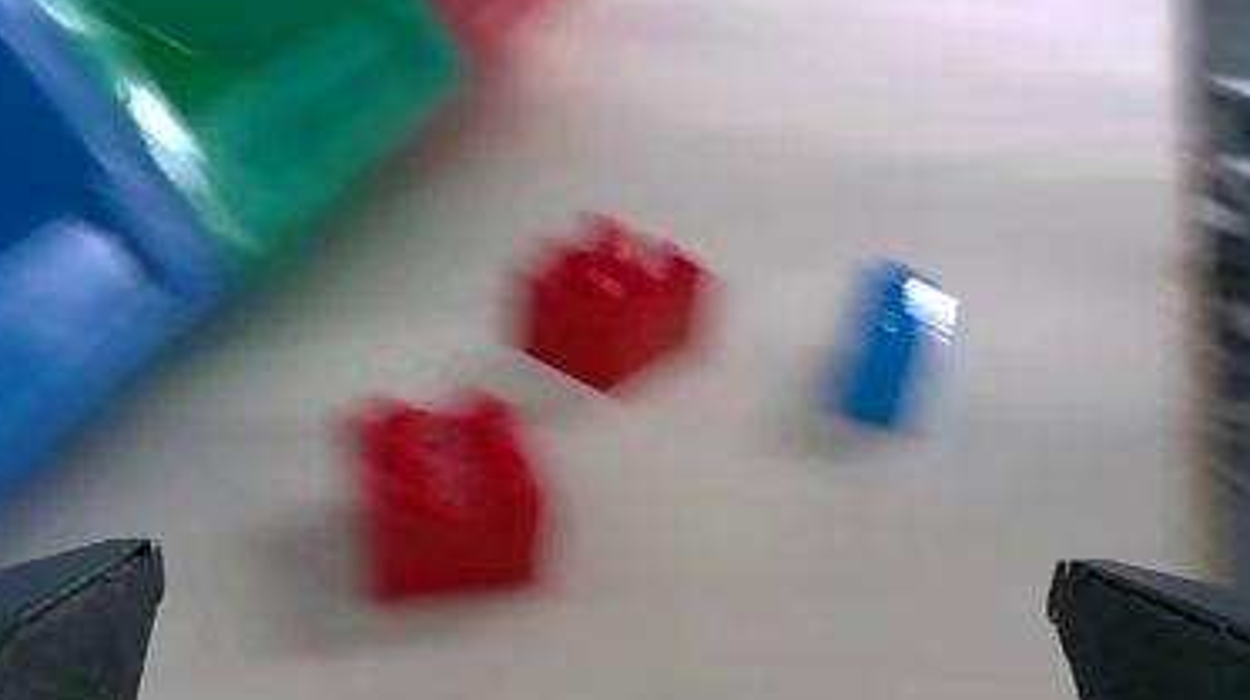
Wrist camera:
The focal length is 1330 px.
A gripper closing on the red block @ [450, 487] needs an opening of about 2.9 centimetres.
